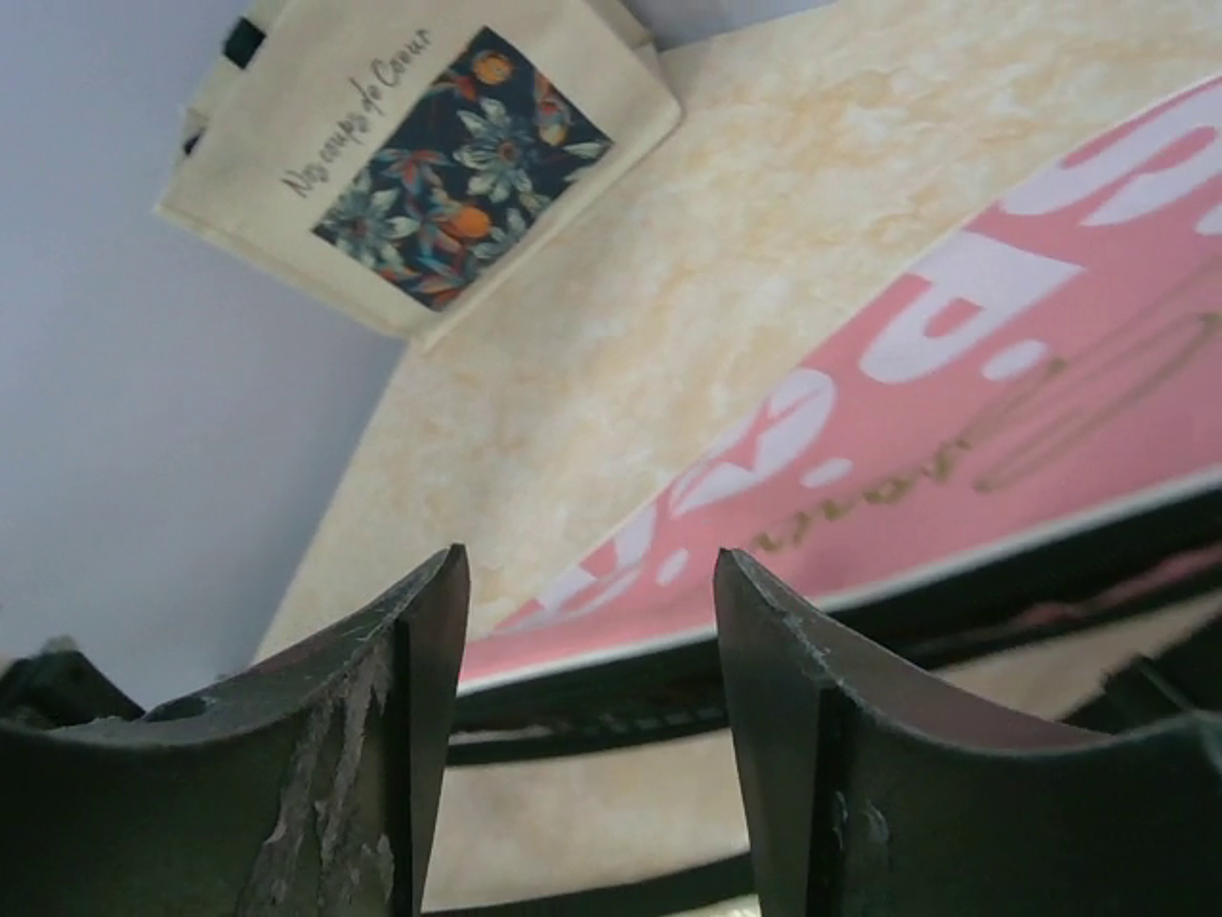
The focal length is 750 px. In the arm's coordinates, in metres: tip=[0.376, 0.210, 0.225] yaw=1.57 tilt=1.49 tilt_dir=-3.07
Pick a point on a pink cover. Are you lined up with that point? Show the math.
Pink cover: at (1024, 390)
Where the gripper would land if lowered straight down: (974, 748)
Error right in the picture ≈ 0.070 m
Error up in the picture ≈ 0.077 m
Picture right, in the arm's axes = (cos(yaw), sin(yaw)) = (cos(1.57), sin(1.57)) = (0.001, 1.000)
Picture up, in the arm's axes = (-sin(yaw), cos(yaw)) = (-1.000, 0.001)
Move = error right · picture right + error up · picture up = 0.070 · (0.001, 1.000) + 0.077 · (-1.000, 0.001) = (-0.077, 0.070) m
Target = tip + move = (0.376, 0.210) + (-0.077, 0.070) = (0.299, 0.280) m
Distance to move = √((-0.077)² + 0.070²) = 0.104 m
Lined up (within 0.02 m)? 0.104 ≥ 0.02, so no
